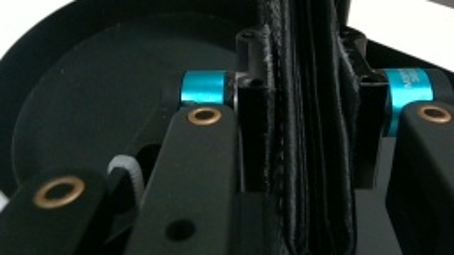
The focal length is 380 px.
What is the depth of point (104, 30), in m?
0.24
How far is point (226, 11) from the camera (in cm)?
23.9
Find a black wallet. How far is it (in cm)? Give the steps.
Position in the image: (310, 180)
Edge pixels: (274, 86), (340, 82)
Span in pixels = sqrt((340 - 274)^2 + (86 - 82)^2) = 66 px
True span ≈ 1.6 cm
Depth = focal length * true span / span in pixels = 380 * 1.6 / 66 = 9.2 cm
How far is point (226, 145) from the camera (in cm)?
6.9
